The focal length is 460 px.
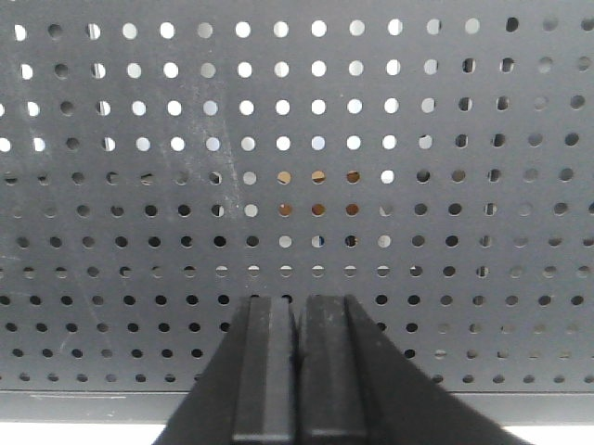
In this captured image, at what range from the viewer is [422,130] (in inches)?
8.01

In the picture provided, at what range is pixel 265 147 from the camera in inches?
8.15

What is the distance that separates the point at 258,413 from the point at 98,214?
173 mm

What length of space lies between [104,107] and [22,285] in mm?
102

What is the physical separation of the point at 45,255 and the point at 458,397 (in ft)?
0.732

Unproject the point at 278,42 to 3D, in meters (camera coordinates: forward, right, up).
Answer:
(0.194, -0.007, 0.070)

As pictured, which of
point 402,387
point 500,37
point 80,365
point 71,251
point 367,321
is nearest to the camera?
point 402,387

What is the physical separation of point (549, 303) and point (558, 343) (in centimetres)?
2.5

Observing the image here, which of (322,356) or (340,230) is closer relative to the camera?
(322,356)

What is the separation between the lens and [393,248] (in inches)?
8.68

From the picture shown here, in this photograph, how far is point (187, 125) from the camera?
8.05 inches

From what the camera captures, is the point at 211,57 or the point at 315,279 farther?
the point at 315,279

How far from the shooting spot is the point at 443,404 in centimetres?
6.8

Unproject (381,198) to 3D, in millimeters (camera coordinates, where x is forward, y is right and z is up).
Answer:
(213, 40, 4)

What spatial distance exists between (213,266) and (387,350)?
15.4 cm

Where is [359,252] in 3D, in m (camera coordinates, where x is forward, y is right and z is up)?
(0.221, 0.031, -0.022)

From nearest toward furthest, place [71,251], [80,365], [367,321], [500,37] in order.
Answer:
[367,321], [500,37], [71,251], [80,365]

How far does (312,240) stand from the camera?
0.722ft

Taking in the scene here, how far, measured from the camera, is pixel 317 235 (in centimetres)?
21.9

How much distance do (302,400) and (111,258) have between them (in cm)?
17.5

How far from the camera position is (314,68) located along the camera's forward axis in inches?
7.73

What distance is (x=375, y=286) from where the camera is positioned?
0.227m
